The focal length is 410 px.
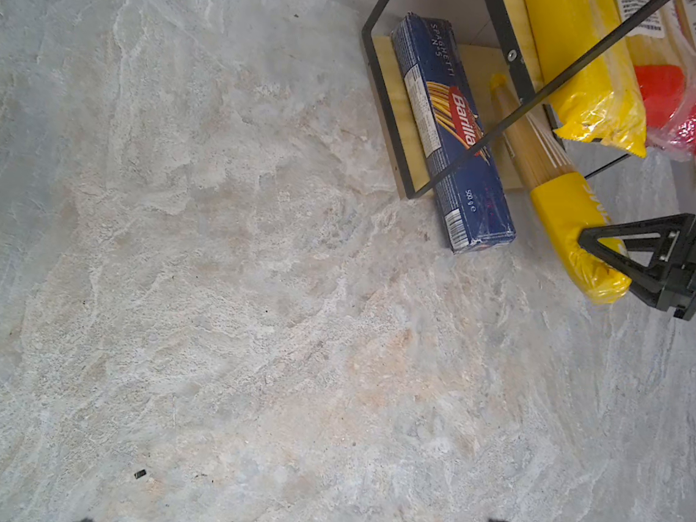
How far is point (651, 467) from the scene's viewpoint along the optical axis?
58.0 centimetres

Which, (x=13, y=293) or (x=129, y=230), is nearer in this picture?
(x=13, y=293)

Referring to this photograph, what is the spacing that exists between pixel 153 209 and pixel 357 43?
0.342 meters

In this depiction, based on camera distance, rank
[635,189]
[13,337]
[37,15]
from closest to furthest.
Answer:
[13,337] < [37,15] < [635,189]

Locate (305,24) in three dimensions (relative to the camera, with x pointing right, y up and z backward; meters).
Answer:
(-0.056, 0.264, -0.516)

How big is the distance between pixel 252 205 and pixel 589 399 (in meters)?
0.489

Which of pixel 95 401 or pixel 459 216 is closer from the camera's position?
pixel 95 401

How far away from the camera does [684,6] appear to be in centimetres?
46.0

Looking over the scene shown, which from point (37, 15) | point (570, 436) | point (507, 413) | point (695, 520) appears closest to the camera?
point (37, 15)

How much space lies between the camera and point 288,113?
46.3cm

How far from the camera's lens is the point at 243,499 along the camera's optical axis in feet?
1.056

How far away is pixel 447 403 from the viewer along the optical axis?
454 millimetres

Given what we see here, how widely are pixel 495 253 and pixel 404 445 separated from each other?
0.266 metres

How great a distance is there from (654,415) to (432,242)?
1.328 feet

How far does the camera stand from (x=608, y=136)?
37.4cm

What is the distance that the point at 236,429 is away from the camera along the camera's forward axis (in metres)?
0.336

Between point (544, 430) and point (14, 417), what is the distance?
0.543 m

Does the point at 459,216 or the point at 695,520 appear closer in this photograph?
the point at 459,216

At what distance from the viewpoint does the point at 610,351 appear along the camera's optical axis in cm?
61.1

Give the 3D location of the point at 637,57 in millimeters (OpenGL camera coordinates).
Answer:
(244, 161, -406)

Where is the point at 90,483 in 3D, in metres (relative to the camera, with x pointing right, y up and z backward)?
(-0.194, -0.156, -0.272)

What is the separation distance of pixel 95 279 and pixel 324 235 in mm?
225

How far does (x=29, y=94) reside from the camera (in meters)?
0.333
